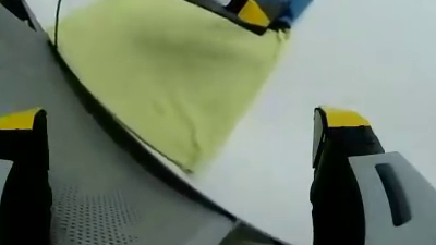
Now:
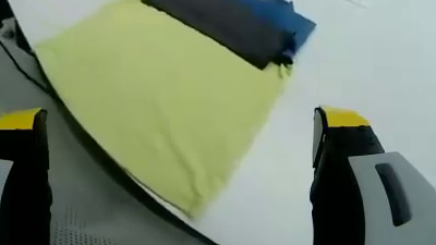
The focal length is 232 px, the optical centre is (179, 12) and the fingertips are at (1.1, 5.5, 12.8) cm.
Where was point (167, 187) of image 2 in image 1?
[168, 144]
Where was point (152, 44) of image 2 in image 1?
[157, 18]
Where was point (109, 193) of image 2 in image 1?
[113, 154]
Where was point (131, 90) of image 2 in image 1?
[136, 57]
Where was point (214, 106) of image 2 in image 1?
[214, 67]
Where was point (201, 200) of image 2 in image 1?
[200, 155]
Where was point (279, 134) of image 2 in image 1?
[279, 92]
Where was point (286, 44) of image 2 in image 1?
[282, 12]
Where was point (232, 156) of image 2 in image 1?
[232, 113]
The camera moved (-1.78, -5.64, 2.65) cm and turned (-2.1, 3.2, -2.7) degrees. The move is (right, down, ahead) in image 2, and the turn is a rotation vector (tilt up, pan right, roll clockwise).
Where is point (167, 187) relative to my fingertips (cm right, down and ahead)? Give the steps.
In image 1: (168, 144)
Lens distortion: too large to triangulate
Depth by eye ≈ 19.3 cm
Right of the camera ≈ -1.3 cm
Down from the camera ≈ 18.7 cm
Offset = (right, down, depth) - fingertips = (-1.3, 18.7, 19.3) - (1.1, 5.5, 12.8) = (-2.4, 13.2, 6.5) cm
Between the fingers? no
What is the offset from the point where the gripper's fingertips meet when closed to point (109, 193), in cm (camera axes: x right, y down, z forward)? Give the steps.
In image 1: (113, 154)
Lens distortion: too large to triangulate
Depth by eye ≈ 19.4 cm
Right of the camera ≈ -8.0 cm
Down from the camera ≈ 20.7 cm
Offset = (right, down, depth) - fingertips = (-8.0, 20.7, 19.4) - (1.1, 5.5, 12.8) = (-9.1, 15.2, 6.6) cm
Between the fingers? no
